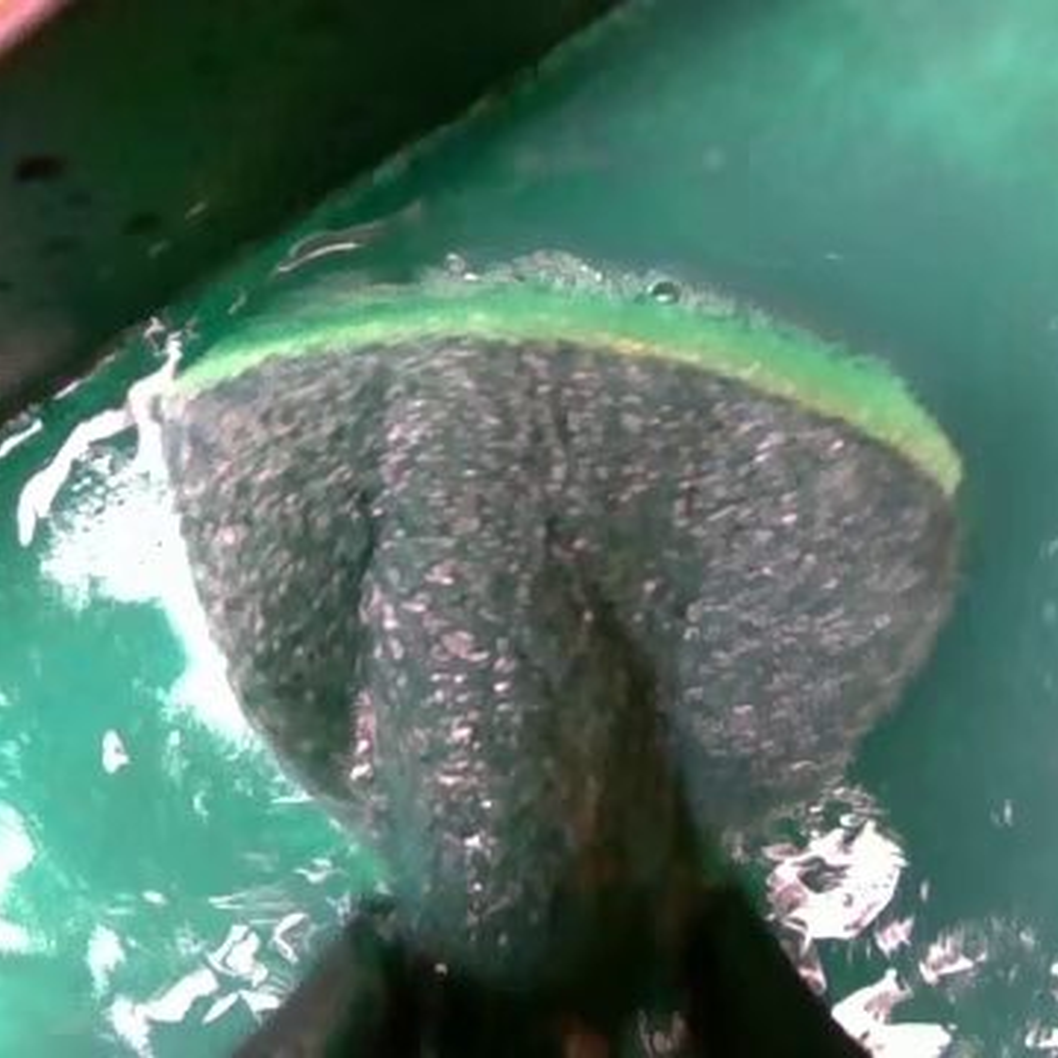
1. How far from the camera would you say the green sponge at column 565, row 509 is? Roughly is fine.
About 8 centimetres from the camera.
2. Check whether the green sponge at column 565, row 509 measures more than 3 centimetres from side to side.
yes
